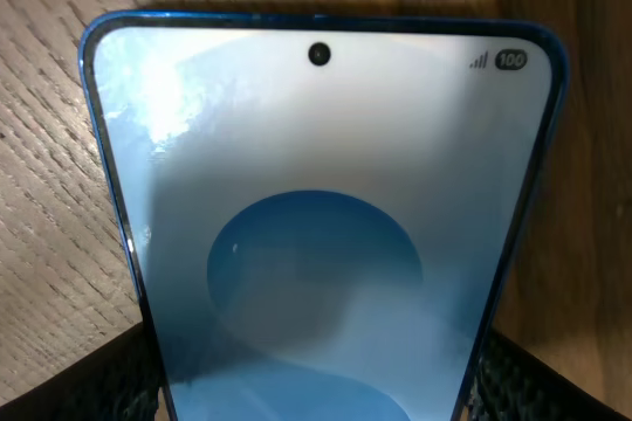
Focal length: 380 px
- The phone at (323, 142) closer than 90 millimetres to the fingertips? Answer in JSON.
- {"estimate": true}
